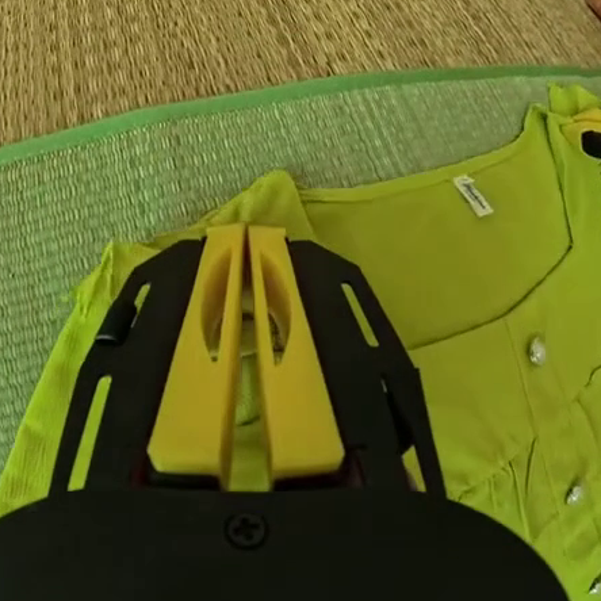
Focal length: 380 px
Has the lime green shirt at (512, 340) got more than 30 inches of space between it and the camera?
no
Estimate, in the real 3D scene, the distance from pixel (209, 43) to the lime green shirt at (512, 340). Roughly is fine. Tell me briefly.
16 inches
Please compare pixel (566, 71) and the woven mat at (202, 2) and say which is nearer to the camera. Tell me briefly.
The woven mat at (202, 2) is nearer the lens.
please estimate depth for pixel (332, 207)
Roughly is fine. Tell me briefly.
I'd estimate 12 inches.
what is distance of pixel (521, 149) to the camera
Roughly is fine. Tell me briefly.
15 inches or so.
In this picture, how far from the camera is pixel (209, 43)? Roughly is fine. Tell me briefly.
12 inches from the camera.
